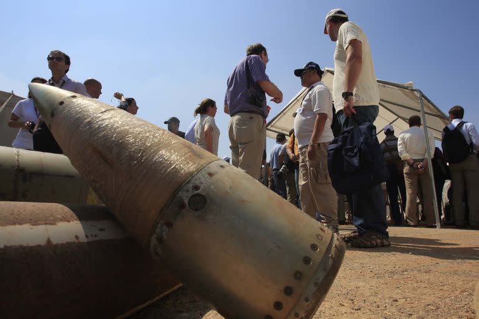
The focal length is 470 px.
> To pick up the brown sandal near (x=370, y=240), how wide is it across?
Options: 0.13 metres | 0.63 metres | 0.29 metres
0.13 metres
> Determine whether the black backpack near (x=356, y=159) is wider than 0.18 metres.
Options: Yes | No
Yes
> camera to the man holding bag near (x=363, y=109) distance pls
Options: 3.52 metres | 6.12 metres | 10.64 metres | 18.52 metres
3.52 metres
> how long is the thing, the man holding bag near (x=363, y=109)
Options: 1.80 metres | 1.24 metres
1.80 metres
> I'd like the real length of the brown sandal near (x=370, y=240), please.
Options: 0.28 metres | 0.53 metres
0.28 metres
